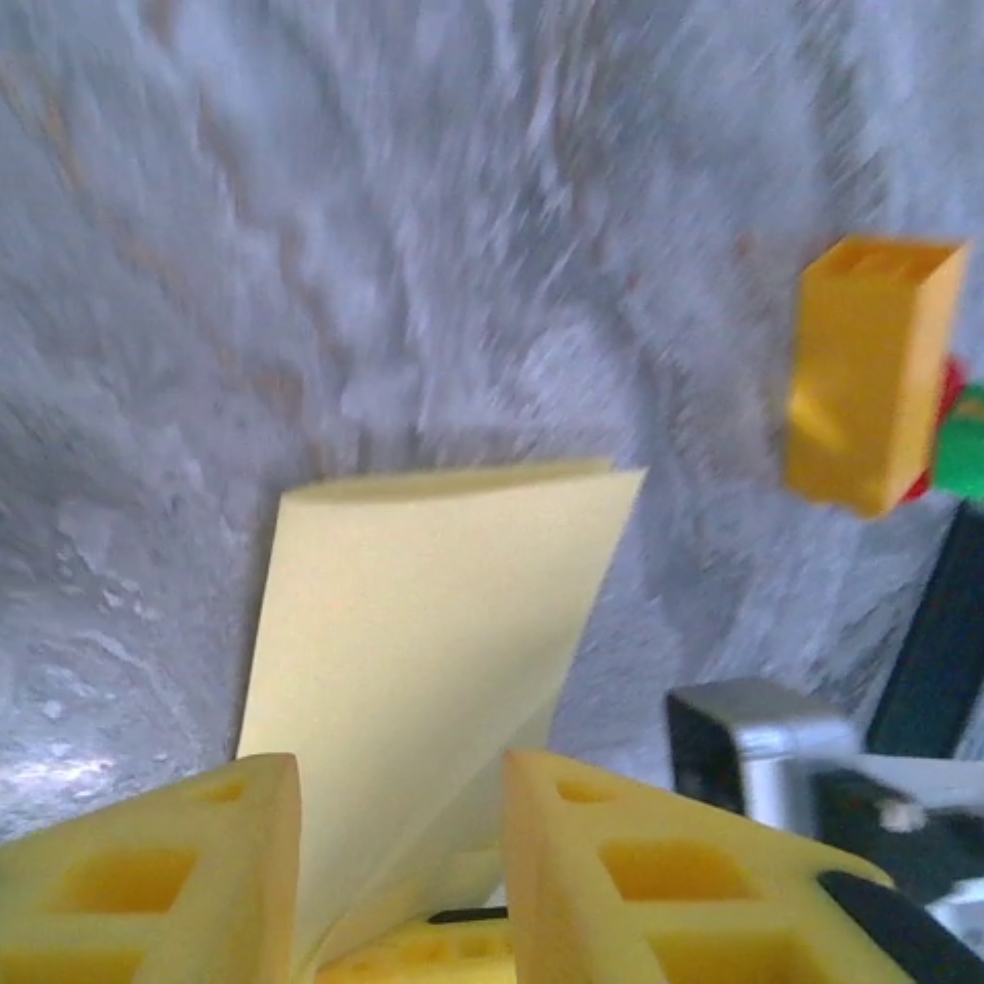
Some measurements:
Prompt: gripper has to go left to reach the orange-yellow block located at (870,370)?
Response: no

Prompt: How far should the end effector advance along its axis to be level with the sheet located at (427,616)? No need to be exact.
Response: It's 0.06 metres.

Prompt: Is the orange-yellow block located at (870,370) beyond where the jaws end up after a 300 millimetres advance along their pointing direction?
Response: no

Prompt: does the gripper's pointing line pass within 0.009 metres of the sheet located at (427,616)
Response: no

